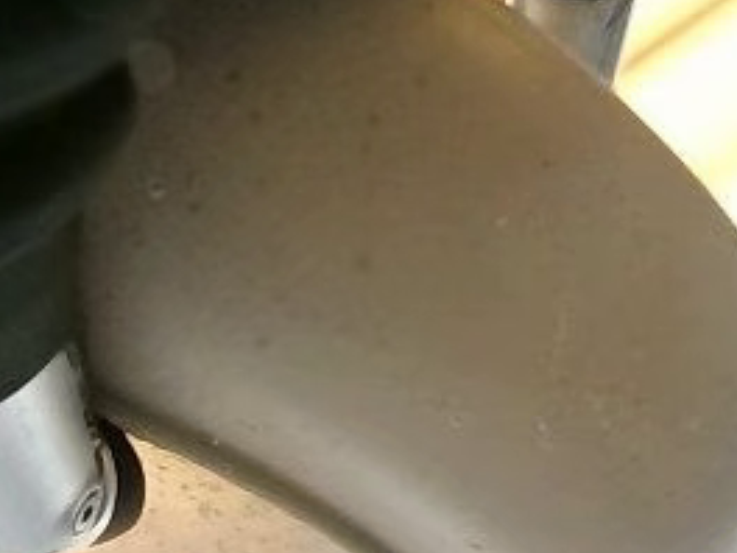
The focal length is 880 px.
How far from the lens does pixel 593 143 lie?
9.8 cm

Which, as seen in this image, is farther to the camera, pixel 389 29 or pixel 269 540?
pixel 269 540

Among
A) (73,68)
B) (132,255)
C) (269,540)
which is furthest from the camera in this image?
(269,540)

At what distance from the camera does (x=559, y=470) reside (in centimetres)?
10.0

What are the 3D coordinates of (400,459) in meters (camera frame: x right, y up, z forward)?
(0.003, -0.019, 0.092)

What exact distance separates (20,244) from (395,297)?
0.038 meters

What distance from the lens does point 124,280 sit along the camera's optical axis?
8.3 centimetres

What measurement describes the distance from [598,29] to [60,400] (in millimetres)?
100

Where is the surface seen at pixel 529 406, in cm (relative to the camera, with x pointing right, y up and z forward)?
(1.7, -1.4, 9.6)

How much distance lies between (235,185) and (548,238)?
0.110 feet

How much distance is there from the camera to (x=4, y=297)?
0.232ft

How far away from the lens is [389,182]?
0.088m

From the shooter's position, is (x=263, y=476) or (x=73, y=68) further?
(x=263, y=476)

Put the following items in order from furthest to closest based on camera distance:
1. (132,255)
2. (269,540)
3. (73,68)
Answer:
(269,540), (132,255), (73,68)

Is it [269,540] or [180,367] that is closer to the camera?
[180,367]

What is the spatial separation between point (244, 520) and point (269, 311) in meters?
0.059

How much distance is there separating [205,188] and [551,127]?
0.037m

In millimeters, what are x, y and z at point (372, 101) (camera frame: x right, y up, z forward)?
(0, 17, 88)

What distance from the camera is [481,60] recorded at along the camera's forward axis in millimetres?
93

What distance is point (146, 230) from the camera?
8.2 centimetres

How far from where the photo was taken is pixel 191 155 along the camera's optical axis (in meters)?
0.082

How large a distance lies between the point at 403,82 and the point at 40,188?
39 millimetres

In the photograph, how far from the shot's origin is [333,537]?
9.9 cm
